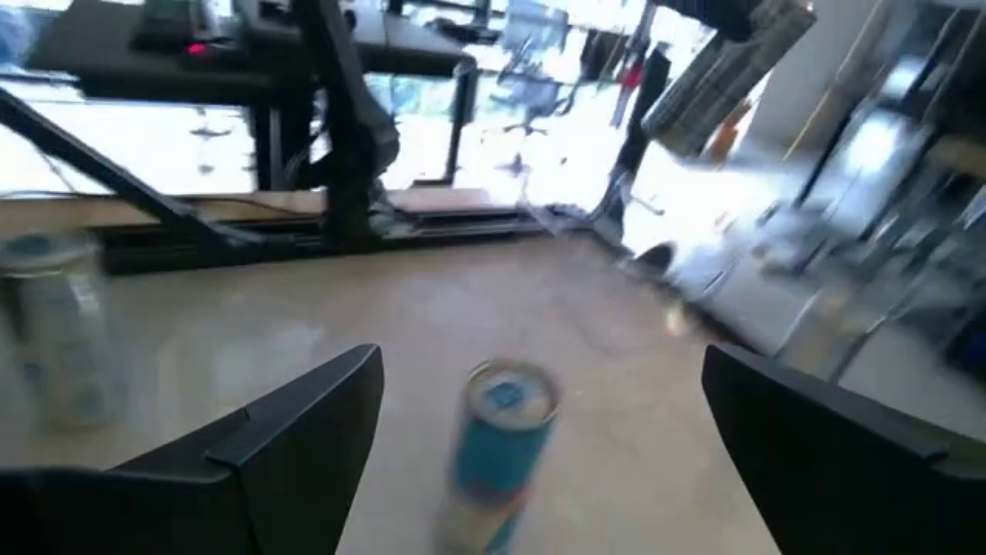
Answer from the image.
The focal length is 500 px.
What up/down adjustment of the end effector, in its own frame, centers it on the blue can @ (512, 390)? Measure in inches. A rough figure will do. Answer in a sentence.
In the gripper's frame, the blue can @ (512, 390) sits relative to its pointing line, up or down, at 4 inches down.
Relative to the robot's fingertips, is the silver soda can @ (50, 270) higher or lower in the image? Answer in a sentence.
The silver soda can @ (50, 270) is higher in the image.
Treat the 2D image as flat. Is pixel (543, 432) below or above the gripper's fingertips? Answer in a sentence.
Pixel (543, 432) appears below the gripper's fingertips in the 2D image.
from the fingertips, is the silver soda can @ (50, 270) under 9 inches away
No.
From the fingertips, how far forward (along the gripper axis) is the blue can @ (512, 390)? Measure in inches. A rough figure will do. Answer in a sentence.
The gripper's remaining advance to be level with the blue can @ (512, 390) is 5 inches.
